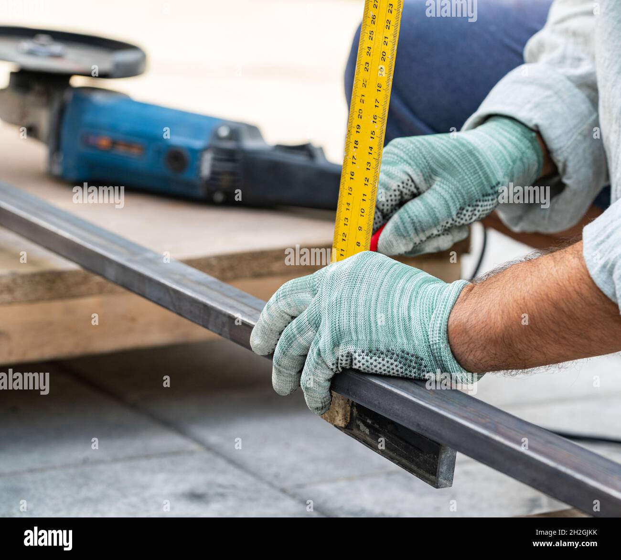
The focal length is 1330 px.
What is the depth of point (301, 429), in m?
1.249
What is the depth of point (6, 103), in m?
1.469
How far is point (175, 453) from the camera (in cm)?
118.0
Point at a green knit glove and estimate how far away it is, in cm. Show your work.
Location: (358, 326)
Endpoints: (250, 342), (449, 311)
Size in the image = sqrt((449 - 250)^2 + (342 - 311)^2) = 201 px
Real size: about 12.9 cm
Depth = focal length * real size / size in the image = 1330 * 12.9 / 201 = 85.4 cm
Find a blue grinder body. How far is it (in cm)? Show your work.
Location: (184, 155)
Endpoints: (57, 127), (337, 184)
Size in the image = sqrt((337 - 57)^2 + (184 - 127)^2) = 286 px
Real size: about 29.7 cm
Depth = focal length * real size / size in the image = 1330 * 29.7 / 286 = 138.1 cm
